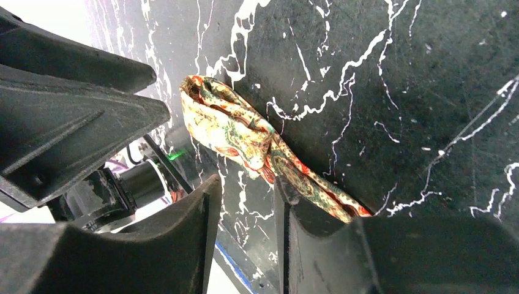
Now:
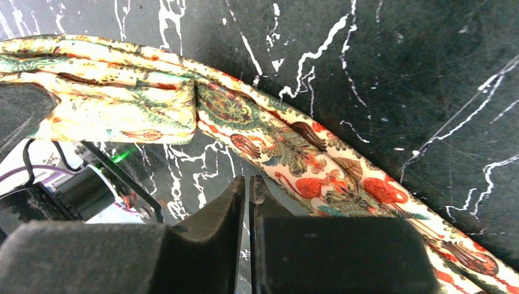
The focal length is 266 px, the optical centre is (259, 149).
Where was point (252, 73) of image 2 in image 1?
[302, 79]
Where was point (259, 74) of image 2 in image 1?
[308, 79]
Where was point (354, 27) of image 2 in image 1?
[390, 40]
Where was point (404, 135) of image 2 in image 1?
[430, 135]
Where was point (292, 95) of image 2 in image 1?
[334, 98]
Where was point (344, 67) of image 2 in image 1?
[380, 74]
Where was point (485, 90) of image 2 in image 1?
[503, 94]
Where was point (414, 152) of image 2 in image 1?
[439, 152]
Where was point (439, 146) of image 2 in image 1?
[463, 146]
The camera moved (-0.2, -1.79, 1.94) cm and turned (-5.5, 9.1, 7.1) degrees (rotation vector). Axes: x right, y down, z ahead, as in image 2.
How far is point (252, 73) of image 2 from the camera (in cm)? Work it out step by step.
Match in image 1: (302, 79)
Lens distortion: small
Without the rotation = (302, 79) rotated by (5.5, -9.1, -7.1) degrees = (249, 50)
Disparity in y = 50 - 73 = -23 px
Pixels from centre = 50 - 149 = -99 px
Depth = (focal length · move down - pixels from centre · move ahead) / disparity = (266 · (-1.79) - (-99) · 1.94) / (-23) = (-476.14 - (-192.06)) / (-23) = -284.08 / (-23) = 12.4 cm
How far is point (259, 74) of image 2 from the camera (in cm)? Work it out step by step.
Match in image 1: (308, 79)
Lens distortion: small
Without the rotation = (308, 79) rotated by (5.5, -9.1, -7.1) degrees = (255, 49)
Disparity in y = 49 - 74 = -25 px
Pixels from centre = 49 - 149 = -100 px
Depth = (focal length · move down - pixels from centre · move ahead) / disparity = (266 · (-1.79) - (-100) · 1.94) / (-25) = (-476.14 - (-194)) / (-25) = -282.14 / (-25) = 11.3 cm
